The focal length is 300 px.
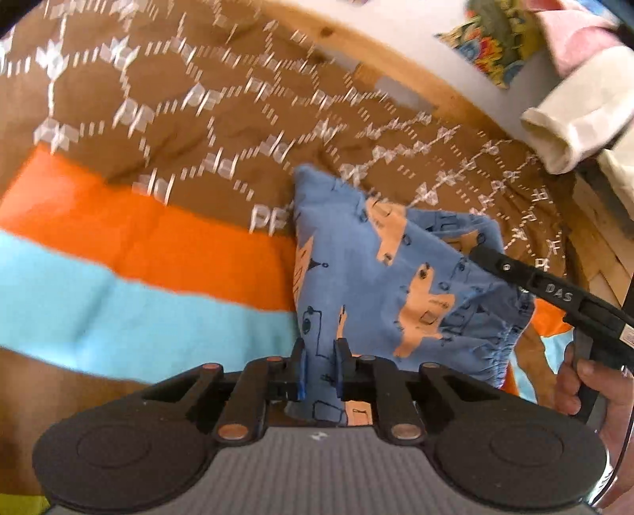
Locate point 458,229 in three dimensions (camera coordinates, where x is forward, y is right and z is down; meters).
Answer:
(0.242, 0.123, -0.041)

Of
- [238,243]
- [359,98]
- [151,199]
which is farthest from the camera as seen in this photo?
[359,98]

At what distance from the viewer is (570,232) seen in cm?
50.3

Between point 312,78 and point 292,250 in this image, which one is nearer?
point 292,250

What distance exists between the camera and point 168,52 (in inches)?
7.43

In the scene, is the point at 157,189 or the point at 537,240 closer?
the point at 157,189

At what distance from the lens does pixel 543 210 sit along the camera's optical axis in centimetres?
41.2

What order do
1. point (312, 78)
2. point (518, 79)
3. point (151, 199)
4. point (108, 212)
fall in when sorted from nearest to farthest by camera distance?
point (108, 212) < point (151, 199) < point (312, 78) < point (518, 79)

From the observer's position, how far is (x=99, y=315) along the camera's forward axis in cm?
12.6

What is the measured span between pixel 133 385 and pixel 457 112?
0.68m

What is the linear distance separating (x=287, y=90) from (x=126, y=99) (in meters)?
0.21

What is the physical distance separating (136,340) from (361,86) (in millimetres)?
493

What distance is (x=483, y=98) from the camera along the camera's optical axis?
0.54 meters

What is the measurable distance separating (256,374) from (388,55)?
0.57 meters

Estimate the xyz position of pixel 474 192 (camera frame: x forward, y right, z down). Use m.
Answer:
(0.416, 0.247, -0.133)

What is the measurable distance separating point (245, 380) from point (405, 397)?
0.155 ft

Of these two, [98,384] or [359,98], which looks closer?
[98,384]

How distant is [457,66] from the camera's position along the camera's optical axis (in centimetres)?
48.1

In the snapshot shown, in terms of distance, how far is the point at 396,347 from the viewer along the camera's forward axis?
19.0 cm

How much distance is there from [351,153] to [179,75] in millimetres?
221

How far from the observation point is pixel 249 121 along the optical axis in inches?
10.24

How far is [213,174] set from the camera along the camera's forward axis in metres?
0.23

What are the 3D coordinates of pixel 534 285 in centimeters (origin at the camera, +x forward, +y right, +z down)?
(18.0, 16.1, 0.8)
